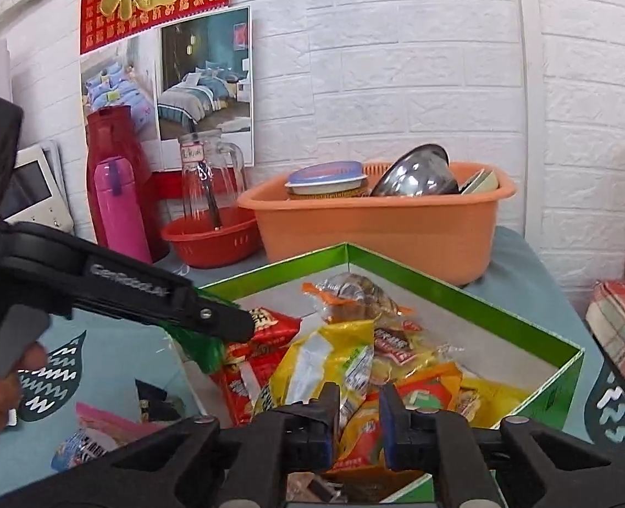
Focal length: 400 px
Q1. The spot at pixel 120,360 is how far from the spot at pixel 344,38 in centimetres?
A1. 53.2

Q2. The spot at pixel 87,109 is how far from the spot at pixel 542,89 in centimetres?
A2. 80.2

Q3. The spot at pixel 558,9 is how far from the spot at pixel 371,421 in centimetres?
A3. 63.7

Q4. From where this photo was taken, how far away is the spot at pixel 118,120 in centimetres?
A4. 58.8

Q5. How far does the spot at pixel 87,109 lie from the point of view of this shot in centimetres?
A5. 68.2

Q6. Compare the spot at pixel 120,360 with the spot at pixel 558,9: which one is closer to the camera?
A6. spot at pixel 120,360

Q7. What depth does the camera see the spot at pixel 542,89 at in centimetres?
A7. 51.2

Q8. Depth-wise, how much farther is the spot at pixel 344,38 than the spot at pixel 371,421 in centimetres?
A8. 38.9

